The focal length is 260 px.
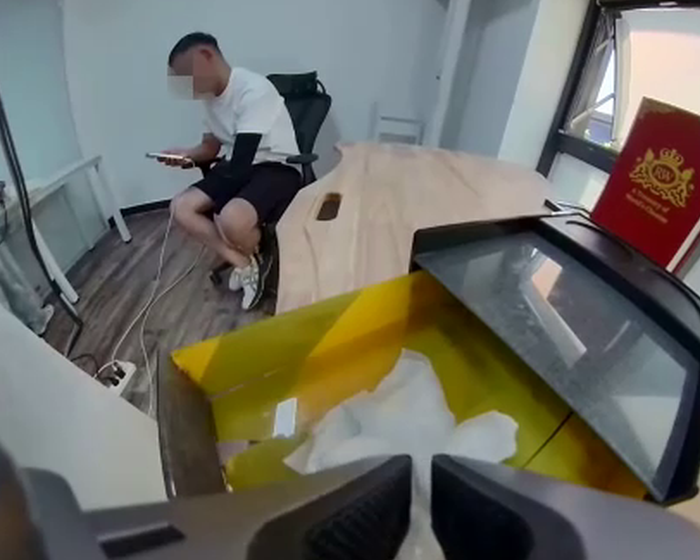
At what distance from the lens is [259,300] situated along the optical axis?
4.238 feet

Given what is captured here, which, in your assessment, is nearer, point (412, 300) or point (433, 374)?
point (433, 374)

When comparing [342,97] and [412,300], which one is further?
[342,97]

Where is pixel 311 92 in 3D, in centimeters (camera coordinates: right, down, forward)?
(-27.0, -110.6, 144.5)

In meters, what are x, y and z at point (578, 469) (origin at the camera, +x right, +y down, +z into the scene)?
(0.140, 0.118, 0.095)

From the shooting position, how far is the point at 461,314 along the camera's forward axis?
0.21m

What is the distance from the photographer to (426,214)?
15.85 inches

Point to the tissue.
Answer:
(402, 414)

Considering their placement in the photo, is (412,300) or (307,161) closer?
(412,300)

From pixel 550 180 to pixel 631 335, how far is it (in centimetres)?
146.8

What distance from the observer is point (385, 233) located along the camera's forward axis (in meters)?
0.35

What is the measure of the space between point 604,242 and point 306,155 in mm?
1182

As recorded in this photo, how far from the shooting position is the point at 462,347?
18.5 cm

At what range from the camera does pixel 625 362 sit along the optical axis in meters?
0.09

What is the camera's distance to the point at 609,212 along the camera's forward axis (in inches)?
11.47

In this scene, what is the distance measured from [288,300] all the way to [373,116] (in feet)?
7.18

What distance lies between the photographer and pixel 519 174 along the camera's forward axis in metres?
0.75

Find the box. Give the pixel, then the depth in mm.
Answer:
(295, 352), 173 mm

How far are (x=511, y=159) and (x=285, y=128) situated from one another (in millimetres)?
1096
